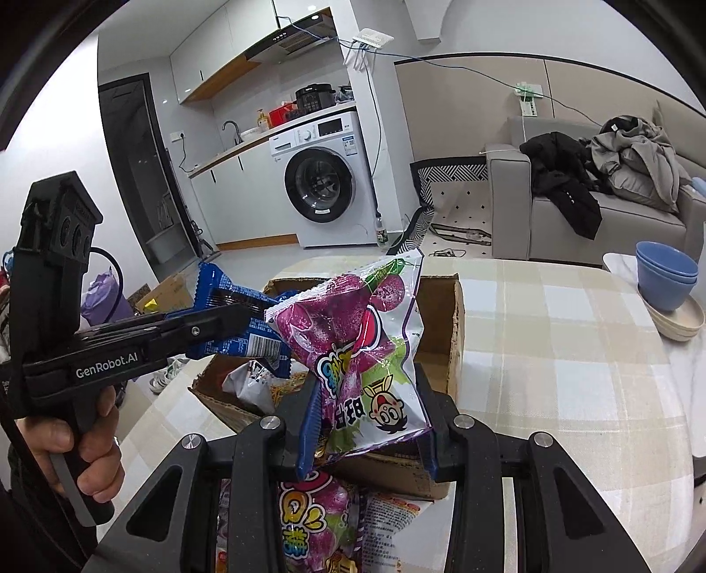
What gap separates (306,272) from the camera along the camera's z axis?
557mm

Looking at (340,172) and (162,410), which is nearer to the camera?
(162,410)

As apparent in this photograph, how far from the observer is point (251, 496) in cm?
4.8

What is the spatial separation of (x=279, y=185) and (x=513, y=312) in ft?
6.544

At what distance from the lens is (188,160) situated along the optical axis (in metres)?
2.090

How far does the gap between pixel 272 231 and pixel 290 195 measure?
542 millimetres

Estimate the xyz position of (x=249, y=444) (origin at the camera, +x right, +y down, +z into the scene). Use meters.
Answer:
(-0.033, 0.041, 0.066)

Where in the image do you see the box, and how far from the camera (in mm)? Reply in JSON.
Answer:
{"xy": [441, 309], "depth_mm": 264}

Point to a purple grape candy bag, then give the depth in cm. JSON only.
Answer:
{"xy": [353, 335], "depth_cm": 10.9}

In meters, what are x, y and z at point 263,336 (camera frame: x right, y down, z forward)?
(-0.068, 0.021, 0.174)

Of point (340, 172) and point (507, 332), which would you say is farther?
point (340, 172)

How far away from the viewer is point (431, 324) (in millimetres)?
280

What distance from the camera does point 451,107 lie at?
4.989ft

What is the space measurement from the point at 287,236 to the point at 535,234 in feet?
6.143

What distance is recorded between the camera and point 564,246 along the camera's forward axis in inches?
41.27

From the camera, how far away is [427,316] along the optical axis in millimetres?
275

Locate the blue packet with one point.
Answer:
(230, 300)

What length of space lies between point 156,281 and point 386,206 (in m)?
1.700

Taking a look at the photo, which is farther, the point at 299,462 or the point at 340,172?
the point at 340,172

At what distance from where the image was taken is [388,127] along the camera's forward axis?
1484mm
